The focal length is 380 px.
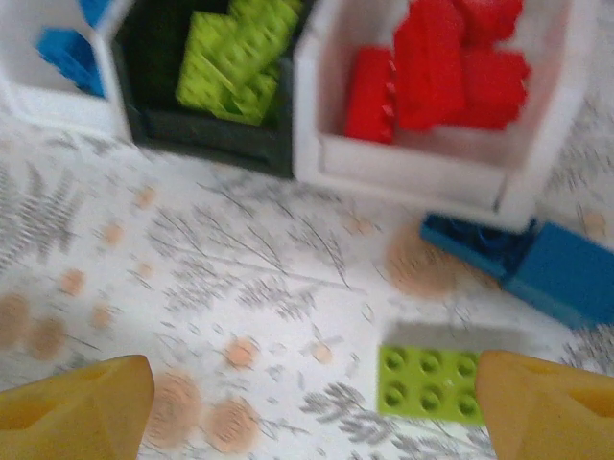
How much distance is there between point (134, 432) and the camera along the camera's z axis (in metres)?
0.085

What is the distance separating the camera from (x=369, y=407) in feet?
0.633

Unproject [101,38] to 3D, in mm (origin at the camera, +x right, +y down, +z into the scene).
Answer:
(-122, -112, 216)

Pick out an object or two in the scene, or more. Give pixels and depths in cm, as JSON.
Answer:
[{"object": "black bin", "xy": [206, 129], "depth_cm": 22.5}]

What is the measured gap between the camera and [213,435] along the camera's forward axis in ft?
0.676

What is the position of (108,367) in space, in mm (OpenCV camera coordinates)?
(-45, 31, 82)

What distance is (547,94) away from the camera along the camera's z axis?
158 millimetres

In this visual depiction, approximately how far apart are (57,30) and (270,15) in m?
0.167

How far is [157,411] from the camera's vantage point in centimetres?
21.8

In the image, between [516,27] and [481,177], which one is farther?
[516,27]

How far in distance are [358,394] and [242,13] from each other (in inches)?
10.65

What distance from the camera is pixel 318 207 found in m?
0.236

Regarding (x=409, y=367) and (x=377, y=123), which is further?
(x=377, y=123)

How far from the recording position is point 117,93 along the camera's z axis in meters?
0.231

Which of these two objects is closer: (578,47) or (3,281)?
(578,47)

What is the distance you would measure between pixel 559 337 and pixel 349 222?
124 mm

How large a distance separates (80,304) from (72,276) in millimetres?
23

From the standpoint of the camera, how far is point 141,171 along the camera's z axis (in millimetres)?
280
